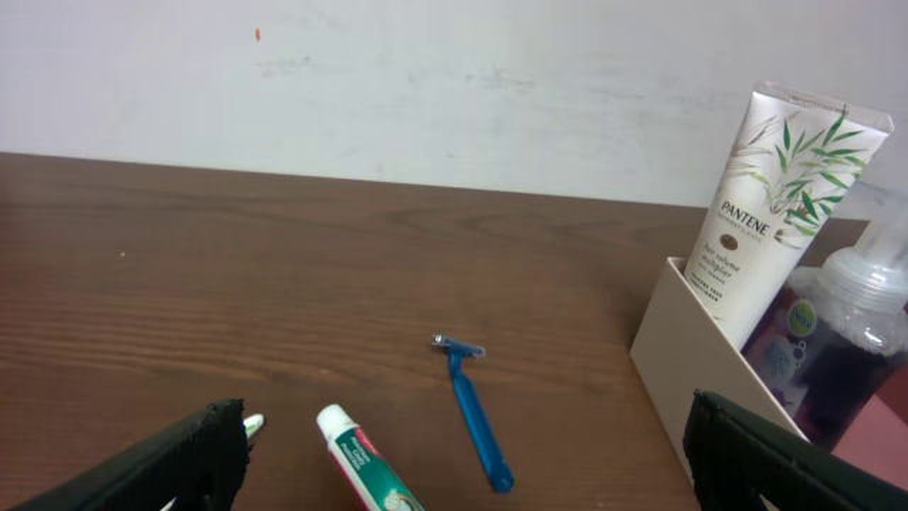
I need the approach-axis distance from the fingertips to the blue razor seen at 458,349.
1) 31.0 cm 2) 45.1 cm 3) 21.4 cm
3
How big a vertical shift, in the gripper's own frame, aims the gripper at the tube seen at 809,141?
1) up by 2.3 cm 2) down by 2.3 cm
1
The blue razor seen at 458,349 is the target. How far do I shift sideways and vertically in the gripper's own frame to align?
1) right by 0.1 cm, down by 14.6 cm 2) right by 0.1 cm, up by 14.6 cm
1
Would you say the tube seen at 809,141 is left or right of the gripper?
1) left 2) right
2
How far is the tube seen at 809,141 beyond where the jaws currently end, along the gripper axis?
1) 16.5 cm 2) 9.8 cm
1
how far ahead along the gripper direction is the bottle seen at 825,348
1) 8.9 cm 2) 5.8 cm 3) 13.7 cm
3
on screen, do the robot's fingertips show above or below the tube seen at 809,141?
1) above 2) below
2
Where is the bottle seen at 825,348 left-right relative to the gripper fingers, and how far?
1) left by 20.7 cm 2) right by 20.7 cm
2
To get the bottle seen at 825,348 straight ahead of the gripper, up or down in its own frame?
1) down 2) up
1
